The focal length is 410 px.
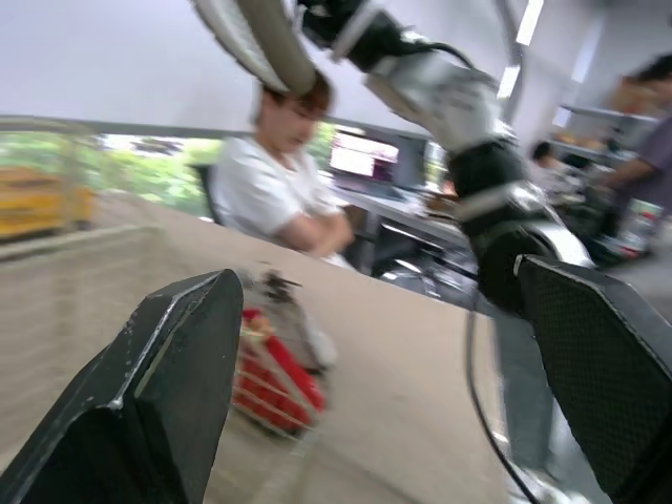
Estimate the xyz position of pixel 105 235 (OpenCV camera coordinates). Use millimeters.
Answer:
(-120, -8, 215)

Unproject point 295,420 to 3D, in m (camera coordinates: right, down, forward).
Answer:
(-0.035, 0.144, 0.354)

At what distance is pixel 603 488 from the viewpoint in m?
0.070

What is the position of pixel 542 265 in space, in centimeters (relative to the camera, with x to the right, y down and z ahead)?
(4.6, 0.3, 9.3)

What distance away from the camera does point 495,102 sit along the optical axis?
1.038 ft

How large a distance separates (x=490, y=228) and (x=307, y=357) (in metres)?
0.214

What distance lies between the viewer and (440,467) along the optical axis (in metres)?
0.357

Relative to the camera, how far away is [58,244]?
0.192 m

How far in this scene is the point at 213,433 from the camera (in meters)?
0.078

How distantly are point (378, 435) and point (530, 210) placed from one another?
232 mm

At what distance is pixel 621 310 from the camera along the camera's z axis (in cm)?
6.8

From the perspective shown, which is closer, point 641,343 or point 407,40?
point 641,343

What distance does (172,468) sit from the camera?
2.46 inches

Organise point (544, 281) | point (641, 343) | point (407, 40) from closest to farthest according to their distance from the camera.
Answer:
point (641, 343) → point (544, 281) → point (407, 40)

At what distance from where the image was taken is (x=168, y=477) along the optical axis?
2.45 inches

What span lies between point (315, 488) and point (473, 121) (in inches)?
11.88

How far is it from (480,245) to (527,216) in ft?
0.126

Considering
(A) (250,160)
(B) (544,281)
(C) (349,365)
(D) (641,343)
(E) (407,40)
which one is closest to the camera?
(D) (641,343)

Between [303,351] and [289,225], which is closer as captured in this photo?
[303,351]

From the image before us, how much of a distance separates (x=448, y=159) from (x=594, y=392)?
287mm

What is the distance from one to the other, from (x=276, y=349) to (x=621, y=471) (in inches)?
12.71

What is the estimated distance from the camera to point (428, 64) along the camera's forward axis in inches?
12.89
